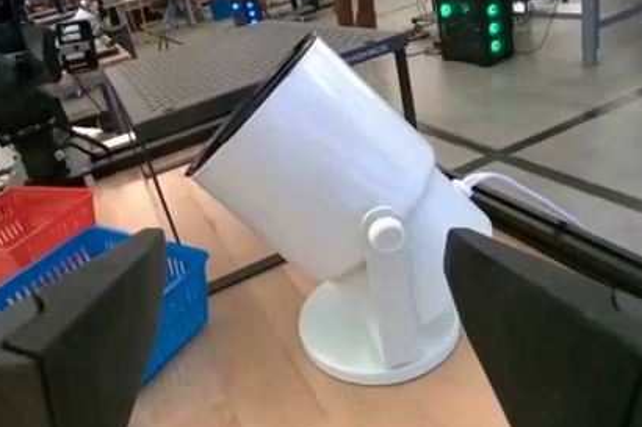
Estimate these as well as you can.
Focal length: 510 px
**Question:** Before approaching the blue basket at (183, 299), how far must I move horizontally and vertically to be lined up (mm)? Return JSON. Use signs: + is right and up.
**Answer:** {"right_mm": -66, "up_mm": -154}

**Question:** What is the forward (approach-axis) distance from the jaw tips to the blue basket at (183, 299) (mm)? Return JSON.
**Answer:** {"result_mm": 197}

